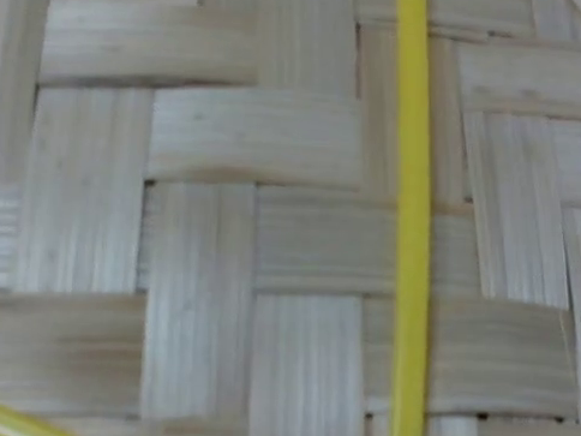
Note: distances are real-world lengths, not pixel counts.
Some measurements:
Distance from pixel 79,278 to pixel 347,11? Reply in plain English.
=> Pixel 79,278 lies at a distance from pixel 347,11 of about 0.052 metres.
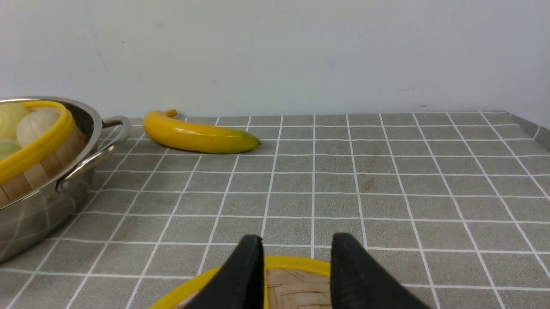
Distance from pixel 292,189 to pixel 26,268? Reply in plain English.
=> Pixel 292,189 lies at a distance from pixel 26,268 of about 0.261 metres.
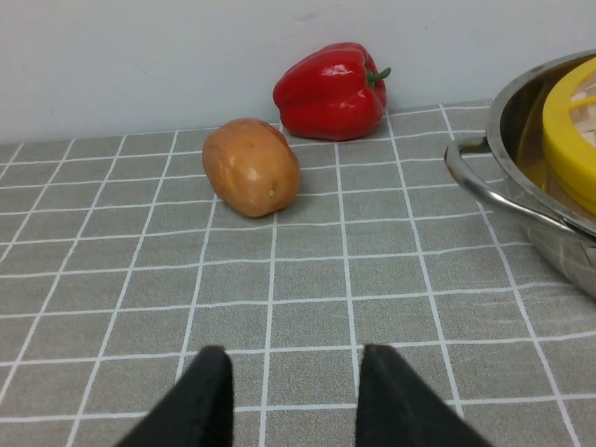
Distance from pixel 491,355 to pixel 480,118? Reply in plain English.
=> Pixel 491,355 lies at a distance from pixel 480,118 of about 0.274 metres.
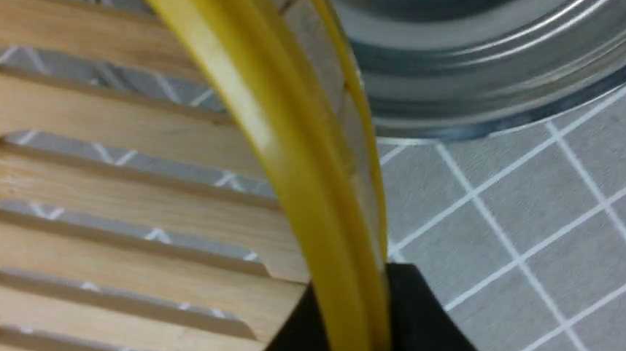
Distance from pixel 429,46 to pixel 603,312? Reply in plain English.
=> Pixel 429,46 lies at a distance from pixel 603,312 of about 0.152 metres.
